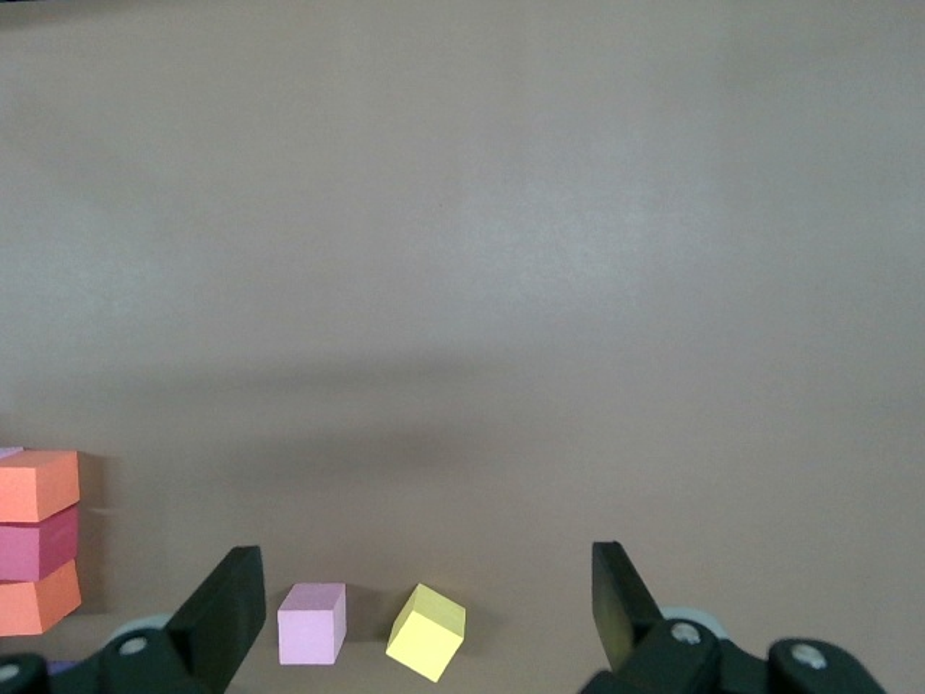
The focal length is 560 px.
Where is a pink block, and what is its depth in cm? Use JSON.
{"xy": [312, 610], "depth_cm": 59.2}
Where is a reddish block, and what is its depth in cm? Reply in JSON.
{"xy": [39, 487], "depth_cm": 57.8}
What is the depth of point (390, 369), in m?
0.623
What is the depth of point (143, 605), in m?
0.656
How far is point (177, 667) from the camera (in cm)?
9.7
